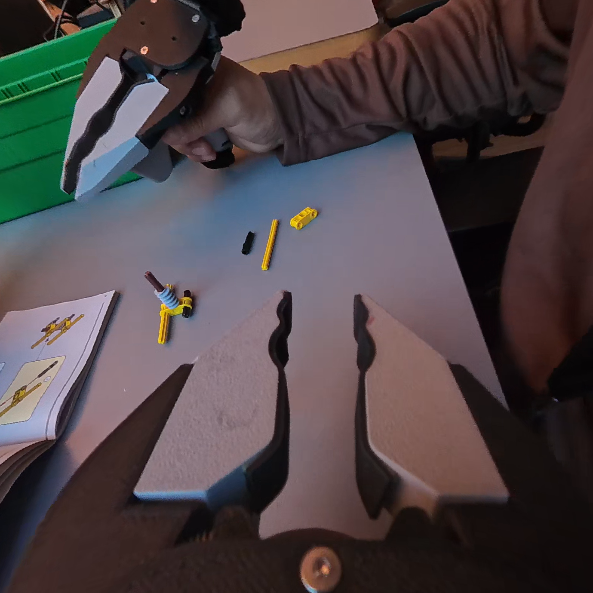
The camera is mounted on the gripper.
So how far away from us is the small yellow connector at pixel column 303, row 218 in this picture?
Answer: 285 millimetres, roughly.
Guess how far the grey table at pixel column 358, row 192 is from the lens.
Answer: It's about 301 millimetres away.
Less than 200 millimetres from the camera: is that where the small yellow assembly at pixel column 171, row 308 is?
Answer: No
From this vantage point, how far off is the surface at column 23, row 173?
Answer: Depth: 396 millimetres.
Checking: how far is the loose black pin at pixel column 247, row 243 from the surface at column 515, row 162?
Answer: Best guess: 272 millimetres.
Guess how far the loose black pin at pixel column 247, row 243 is from the lens.
Answer: It's roughly 287 millimetres from the lens.
Could you estimate how far the surface at column 184, row 511 is from the camera?
Answer: Estimated at 59 millimetres.
How far is the surface at column 367, row 550 from where the picture was taken?
Answer: Close to 48 millimetres.
